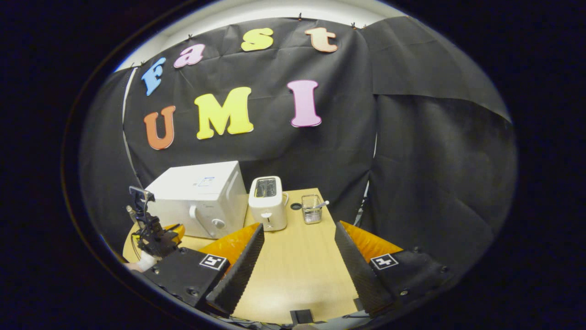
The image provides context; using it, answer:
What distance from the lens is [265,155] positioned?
85.6 centimetres

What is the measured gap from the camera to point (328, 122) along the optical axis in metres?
0.81

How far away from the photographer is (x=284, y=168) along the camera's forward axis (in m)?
0.90

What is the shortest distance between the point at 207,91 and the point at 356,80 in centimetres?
91.6

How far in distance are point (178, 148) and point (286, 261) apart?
37.59 inches

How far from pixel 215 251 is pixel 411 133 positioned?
2.732 feet

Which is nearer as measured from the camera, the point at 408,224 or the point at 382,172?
the point at 408,224

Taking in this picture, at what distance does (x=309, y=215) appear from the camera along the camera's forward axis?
589 millimetres

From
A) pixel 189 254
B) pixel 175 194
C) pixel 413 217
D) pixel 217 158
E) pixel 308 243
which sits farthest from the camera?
pixel 217 158

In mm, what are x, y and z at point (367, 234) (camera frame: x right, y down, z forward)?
(63, 65, 104)

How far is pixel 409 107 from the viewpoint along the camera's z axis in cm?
48.9

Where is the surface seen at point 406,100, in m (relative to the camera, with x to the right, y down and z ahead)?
(0.560, -0.390, 0.487)

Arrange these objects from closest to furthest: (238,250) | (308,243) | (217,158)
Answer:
(238,250) → (308,243) → (217,158)

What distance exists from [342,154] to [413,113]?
20.88 inches

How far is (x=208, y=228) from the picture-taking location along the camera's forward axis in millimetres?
436

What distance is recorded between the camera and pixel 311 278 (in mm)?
338

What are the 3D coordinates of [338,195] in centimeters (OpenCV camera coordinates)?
(31.9, 22.5, 102.7)

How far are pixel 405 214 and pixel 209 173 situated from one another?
1.05 meters

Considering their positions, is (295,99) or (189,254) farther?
(295,99)

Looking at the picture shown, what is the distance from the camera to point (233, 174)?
568 millimetres

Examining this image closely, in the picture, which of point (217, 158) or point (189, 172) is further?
point (217, 158)

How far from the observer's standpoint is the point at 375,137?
84.0 cm

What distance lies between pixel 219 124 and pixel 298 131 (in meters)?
0.48
